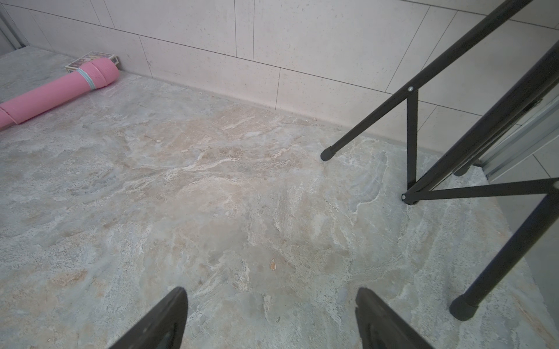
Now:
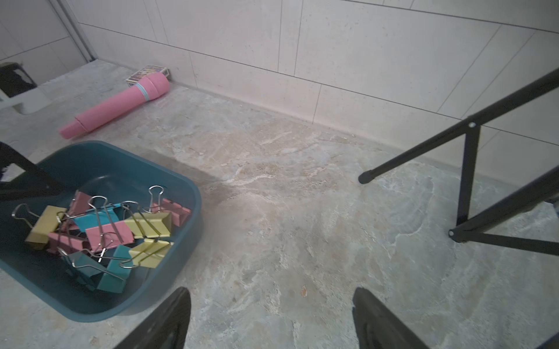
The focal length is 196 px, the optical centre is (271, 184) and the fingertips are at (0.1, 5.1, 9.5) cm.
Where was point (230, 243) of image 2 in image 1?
[194, 227]
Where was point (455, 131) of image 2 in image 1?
[397, 97]
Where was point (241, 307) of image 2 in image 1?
[208, 289]
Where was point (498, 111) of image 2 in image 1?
[429, 74]
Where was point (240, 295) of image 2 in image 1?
[206, 278]
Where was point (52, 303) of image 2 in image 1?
out of view
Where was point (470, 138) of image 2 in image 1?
[410, 102]
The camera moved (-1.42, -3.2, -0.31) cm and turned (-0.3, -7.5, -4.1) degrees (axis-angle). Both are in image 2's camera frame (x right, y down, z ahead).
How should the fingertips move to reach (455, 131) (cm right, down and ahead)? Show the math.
Same point in image 1: (397, 97)
Lens distortion: small, but non-square pixels can throw off triangulation
Depth by eye ≈ 21.6 cm
Right of the camera ≈ 20.4 cm
Down from the camera ≈ -5.5 cm
Offset = (right, down, depth) - fingertips = (20.4, -5.5, 21.6) - (0.1, 5.1, 9.5) = (20.3, -10.6, 12.1) cm
Would the fingertips close on that exact spot? no
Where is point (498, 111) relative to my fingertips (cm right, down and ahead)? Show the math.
Same point in image 1: (429, 74)
Lens distortion: small, but non-square pixels can throw off triangulation
Depth by eye ≈ 18.5 cm
Right of the camera ≈ 21.5 cm
Down from the camera ≈ -6.5 cm
Offset = (right, down, depth) - fingertips = (21.5, -6.5, 18.5) - (0.1, 5.1, 9.5) = (21.4, -11.6, 9.0) cm
Would the fingertips close on that exact spot? no
